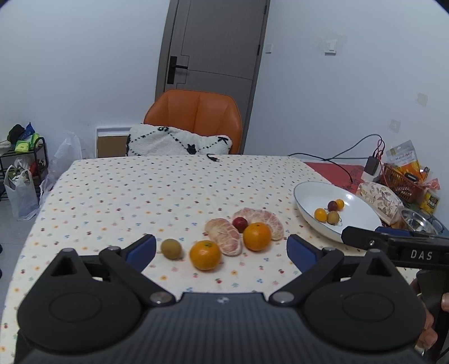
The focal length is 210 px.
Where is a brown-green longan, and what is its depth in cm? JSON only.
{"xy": [171, 248], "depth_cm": 24.5}
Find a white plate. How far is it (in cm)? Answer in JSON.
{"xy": [314, 196], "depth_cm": 43.1}
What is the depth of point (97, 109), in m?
1.360
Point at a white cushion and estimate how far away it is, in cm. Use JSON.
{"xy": [179, 142], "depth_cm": 88.0}
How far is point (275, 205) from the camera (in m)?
0.412
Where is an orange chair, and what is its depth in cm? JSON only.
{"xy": [196, 114], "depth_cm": 98.7}
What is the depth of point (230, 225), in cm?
29.7
